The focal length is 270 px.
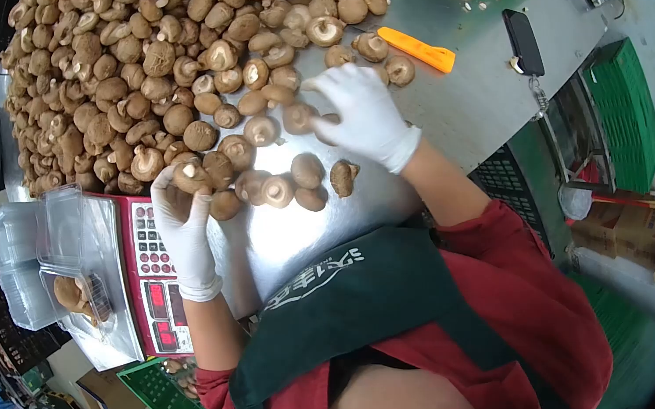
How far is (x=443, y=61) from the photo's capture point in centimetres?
34.4

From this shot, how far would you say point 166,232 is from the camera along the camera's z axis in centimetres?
26.2

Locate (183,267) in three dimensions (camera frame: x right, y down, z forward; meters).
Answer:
(-0.161, 0.074, 0.269)

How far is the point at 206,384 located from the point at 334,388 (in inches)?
8.59

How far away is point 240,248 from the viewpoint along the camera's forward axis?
0.48m

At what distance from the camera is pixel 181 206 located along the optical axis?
0.29m

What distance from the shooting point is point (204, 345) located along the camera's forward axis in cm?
29.1

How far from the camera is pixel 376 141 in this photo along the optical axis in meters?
0.28

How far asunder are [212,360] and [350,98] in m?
0.37

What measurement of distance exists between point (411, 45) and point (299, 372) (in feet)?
1.43

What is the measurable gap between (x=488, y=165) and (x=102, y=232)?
3.355ft

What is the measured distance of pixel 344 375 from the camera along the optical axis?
0.635ft

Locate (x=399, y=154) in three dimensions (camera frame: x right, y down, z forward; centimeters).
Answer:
(7.9, -5.3, 28.2)

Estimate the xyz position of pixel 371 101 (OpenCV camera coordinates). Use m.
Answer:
(0.049, -0.109, 0.272)

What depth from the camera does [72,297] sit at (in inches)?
9.86

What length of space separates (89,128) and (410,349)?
1.596 ft

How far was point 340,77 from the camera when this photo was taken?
28.0 centimetres
